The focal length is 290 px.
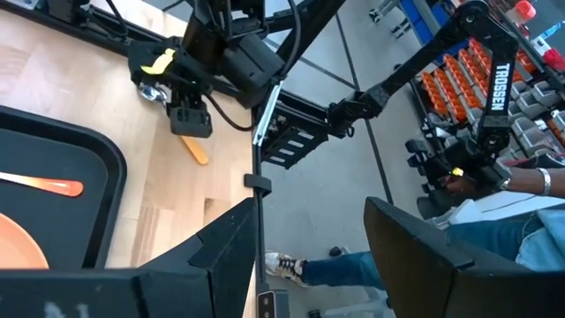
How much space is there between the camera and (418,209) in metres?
2.384

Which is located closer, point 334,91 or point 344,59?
point 334,91

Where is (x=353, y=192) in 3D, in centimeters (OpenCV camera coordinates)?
(47.7, 20.9, 198.5)

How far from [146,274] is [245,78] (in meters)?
0.324

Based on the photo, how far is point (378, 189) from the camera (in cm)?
218.1

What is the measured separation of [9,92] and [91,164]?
0.141 meters

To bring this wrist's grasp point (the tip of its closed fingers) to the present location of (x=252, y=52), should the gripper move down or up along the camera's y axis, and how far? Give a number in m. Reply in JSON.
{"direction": "up", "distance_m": 0.148}

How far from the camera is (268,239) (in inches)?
56.13

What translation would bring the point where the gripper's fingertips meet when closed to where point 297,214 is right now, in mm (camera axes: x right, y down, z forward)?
(63, 274, 1500)

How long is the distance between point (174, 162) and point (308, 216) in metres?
1.258

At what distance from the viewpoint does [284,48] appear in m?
0.541

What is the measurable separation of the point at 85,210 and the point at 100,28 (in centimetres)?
32.8

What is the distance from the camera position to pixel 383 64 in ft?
11.611

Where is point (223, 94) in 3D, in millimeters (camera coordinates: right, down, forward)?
(-131, -144, 612)

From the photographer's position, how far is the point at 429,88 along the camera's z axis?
11.301ft

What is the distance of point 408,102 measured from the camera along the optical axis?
3431 mm

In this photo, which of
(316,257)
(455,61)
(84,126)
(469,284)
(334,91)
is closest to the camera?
(469,284)

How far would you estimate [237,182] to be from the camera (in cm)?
52.3

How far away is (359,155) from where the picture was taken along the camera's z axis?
2.249 m

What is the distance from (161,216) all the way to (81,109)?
7.91 inches

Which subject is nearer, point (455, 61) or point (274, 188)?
point (274, 188)

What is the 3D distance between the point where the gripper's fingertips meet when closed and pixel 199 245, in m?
0.052

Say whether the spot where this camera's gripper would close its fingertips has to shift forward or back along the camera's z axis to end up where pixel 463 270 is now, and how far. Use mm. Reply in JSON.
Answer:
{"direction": "back", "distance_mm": 54}

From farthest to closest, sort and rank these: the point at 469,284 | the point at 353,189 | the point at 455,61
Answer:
the point at 455,61 → the point at 353,189 → the point at 469,284

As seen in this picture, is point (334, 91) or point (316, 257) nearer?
point (316, 257)

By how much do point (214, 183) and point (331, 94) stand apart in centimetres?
212.2

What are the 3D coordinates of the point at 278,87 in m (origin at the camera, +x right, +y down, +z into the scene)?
(-0.013, -0.151, 0.581)
